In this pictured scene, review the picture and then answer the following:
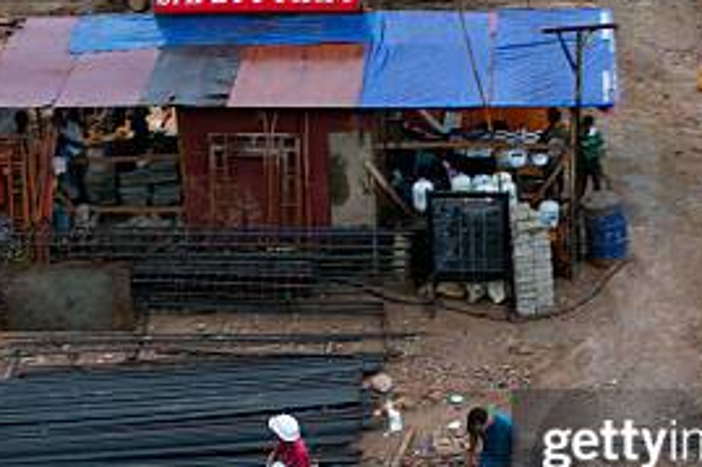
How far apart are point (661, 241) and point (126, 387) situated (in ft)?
24.4

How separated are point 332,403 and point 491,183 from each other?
4.01 metres

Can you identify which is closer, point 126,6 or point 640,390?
point 640,390

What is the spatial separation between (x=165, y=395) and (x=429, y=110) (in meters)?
5.46

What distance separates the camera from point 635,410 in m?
11.7

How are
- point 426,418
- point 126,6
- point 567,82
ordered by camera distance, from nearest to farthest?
point 426,418, point 567,82, point 126,6

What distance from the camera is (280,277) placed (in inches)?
557

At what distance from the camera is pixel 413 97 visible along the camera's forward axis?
14.3 meters

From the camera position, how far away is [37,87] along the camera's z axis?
15.1m

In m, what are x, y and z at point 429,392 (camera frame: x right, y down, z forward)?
(0.84, 1.71, 12.25)

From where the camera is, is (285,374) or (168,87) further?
(168,87)

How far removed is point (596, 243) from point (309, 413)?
495 cm

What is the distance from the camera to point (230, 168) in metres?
15.2

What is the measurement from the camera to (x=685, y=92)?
68.6ft

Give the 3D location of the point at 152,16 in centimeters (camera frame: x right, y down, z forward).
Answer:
(-279, -304, 1635)

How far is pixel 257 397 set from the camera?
11992 millimetres

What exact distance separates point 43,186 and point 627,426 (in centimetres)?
834

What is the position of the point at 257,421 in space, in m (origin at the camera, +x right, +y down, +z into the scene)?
(-0.96, 1.92, 11.65)

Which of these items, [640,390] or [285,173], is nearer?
[640,390]

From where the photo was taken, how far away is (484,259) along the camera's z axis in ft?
45.2

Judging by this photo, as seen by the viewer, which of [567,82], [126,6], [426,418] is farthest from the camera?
[126,6]

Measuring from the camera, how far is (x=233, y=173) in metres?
15.2

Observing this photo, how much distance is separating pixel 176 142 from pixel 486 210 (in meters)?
5.30
